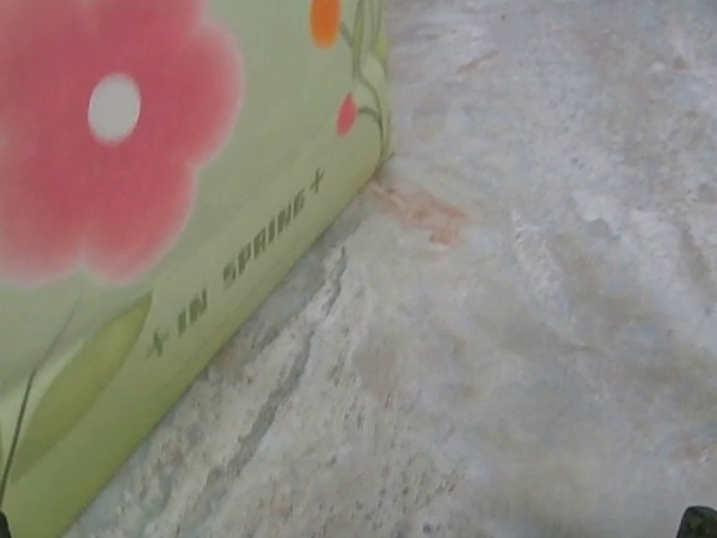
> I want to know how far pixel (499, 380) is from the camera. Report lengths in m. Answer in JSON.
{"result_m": 0.187}
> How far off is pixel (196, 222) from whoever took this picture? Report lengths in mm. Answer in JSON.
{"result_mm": 157}
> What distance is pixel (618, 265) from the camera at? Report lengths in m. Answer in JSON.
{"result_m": 0.216}
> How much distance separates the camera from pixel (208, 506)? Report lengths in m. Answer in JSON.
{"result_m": 0.165}
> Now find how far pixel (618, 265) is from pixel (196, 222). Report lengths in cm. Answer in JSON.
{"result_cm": 13.4}
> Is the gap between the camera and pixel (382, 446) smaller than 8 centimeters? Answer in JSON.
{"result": false}
